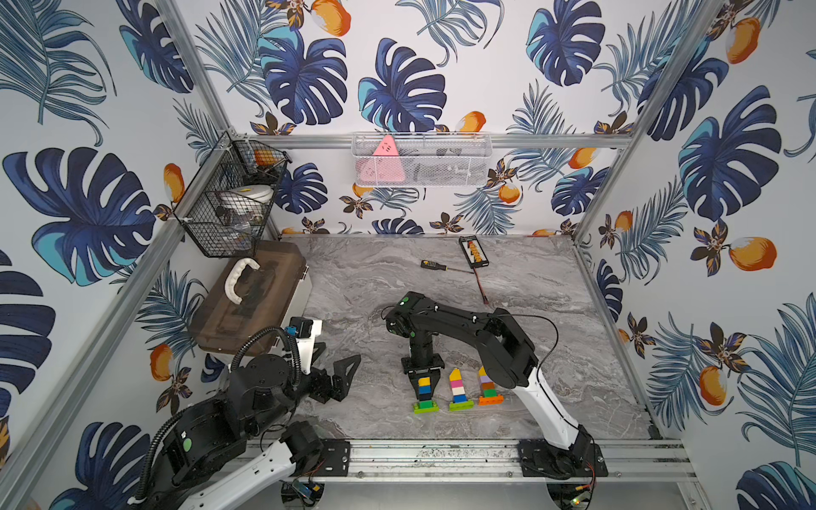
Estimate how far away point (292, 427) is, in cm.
68.7
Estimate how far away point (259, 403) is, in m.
0.433
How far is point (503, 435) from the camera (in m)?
0.798
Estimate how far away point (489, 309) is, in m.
1.031
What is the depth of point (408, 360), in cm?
81.3
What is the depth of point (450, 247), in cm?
120.5
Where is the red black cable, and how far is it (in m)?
(477, 275), 1.111 m
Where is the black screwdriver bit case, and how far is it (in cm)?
(476, 256), 114.8 cm
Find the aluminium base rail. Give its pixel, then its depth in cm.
(411, 459), 77.2 cm
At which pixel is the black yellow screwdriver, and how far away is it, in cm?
(424, 263), 111.7 cm
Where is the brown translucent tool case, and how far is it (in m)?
(254, 292), 0.841 m
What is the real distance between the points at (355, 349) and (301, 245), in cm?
48.7
